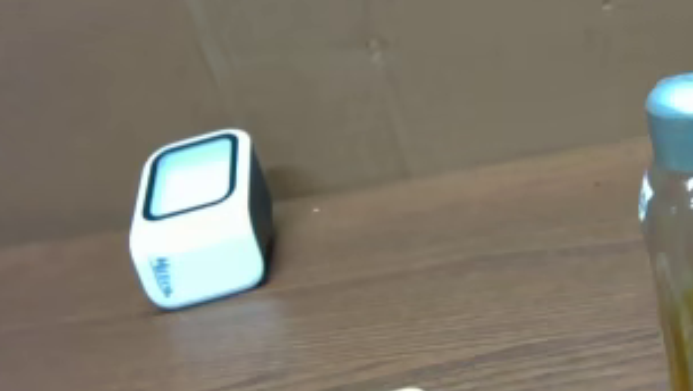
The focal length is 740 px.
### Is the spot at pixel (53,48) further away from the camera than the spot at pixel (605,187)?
yes

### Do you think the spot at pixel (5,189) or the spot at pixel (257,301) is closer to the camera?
the spot at pixel (257,301)

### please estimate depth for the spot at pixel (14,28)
703 mm

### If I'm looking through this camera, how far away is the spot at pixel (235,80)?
664 mm

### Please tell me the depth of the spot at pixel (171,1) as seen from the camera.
645 mm

